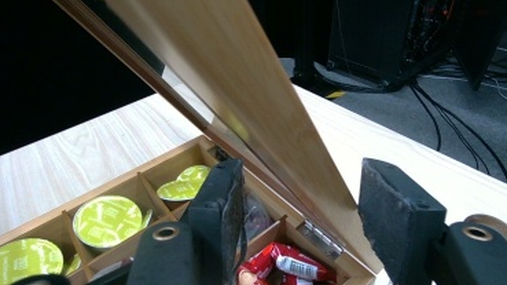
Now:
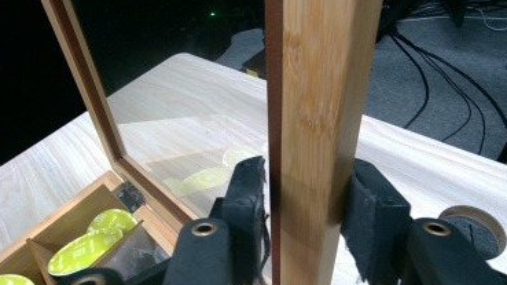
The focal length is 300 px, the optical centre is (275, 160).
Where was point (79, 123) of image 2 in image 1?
[147, 102]
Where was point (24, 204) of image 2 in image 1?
[100, 157]
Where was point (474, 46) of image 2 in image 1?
[487, 110]
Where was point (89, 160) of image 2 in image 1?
[158, 132]
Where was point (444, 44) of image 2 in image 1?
[459, 103]
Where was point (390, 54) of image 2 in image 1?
[409, 103]
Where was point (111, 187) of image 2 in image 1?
[206, 147]
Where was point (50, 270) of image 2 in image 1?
[160, 196]
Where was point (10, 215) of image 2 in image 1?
[88, 164]
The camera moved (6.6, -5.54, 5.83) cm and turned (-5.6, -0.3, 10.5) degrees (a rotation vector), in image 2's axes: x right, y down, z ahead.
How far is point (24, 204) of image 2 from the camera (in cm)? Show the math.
Match in image 1: (100, 157)
Lens distortion: small
Corrected for the turn = (100, 157) rotated by (5.6, 0.3, -10.5) degrees = (102, 160)
Disparity in x = 102 - 24 = 78 px
Pixels from centre = 102 - 275 = -173 px
Depth = (focal length * move right - pixels from centre * move ahead) / disparity = (300 * 6.6 - (-173) * 5.83) / 78 = (1980 - (-1008.59)) / 78 = 2988.59 / 78 = 38.3 cm
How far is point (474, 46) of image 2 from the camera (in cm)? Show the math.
Match in image 1: (487, 110)
Lens distortion: small
Corrected for the turn = (487, 110) rotated by (5.6, 0.3, -10.5) degrees = (480, 40)
Disparity in x = 480 - 474 = 6 px, too small to triangulate
Depth by eye ~ 144.3 cm
